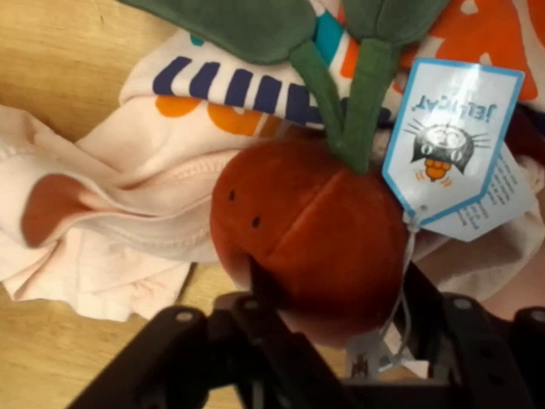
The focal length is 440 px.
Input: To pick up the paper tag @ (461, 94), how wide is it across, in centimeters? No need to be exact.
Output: 3 cm
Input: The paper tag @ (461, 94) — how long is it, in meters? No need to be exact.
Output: 0.05 m
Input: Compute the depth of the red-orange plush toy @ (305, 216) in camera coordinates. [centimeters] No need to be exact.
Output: 13 cm
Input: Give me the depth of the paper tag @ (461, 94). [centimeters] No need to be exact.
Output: 13 cm
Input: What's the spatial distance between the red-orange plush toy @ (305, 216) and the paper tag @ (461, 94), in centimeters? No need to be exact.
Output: 6 cm
